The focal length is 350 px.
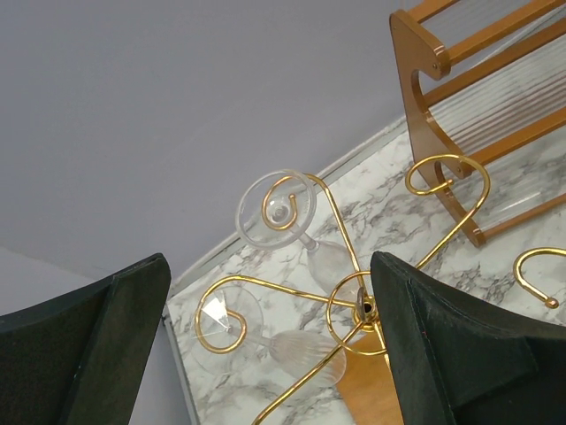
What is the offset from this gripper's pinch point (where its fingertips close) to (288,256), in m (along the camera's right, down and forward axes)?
(0.012, 0.055, 0.503)

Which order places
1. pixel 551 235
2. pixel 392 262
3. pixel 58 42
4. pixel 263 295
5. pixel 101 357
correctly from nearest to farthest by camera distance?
pixel 101 357, pixel 392 262, pixel 58 42, pixel 551 235, pixel 263 295

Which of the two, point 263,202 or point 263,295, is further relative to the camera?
point 263,295

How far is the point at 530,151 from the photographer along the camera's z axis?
1.832 ft

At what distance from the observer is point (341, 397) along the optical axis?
0.50 m

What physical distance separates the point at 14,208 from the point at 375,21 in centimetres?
60.3

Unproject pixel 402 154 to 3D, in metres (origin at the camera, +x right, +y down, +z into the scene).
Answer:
(0.221, -0.118, 0.655)

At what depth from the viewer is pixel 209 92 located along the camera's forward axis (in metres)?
0.50

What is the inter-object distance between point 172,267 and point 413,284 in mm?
682

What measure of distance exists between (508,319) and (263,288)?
0.58 m

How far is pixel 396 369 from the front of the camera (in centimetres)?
11.9

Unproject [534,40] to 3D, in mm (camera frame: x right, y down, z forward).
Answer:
(337, -239, 465)

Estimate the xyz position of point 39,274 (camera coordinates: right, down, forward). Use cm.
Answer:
(-38.9, 9.1, 54.0)

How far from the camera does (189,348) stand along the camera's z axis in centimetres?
64.4

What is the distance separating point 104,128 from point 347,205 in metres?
0.42

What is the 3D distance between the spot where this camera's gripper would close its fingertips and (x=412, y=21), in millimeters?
338

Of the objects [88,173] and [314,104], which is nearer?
[88,173]

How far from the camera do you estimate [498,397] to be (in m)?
0.06

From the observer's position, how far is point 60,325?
77 mm

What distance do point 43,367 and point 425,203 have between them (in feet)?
1.96

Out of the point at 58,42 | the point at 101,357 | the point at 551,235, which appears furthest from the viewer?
the point at 551,235

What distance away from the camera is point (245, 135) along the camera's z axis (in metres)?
0.58

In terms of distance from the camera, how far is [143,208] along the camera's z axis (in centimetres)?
58.9

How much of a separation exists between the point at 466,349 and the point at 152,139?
1.700 ft

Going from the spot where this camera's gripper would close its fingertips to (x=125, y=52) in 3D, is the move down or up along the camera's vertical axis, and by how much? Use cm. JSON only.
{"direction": "up", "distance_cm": 21.8}

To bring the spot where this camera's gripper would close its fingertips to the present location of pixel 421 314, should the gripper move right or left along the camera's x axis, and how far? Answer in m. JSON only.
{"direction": "right", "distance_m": 0.045}

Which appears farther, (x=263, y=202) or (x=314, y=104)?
(x=314, y=104)
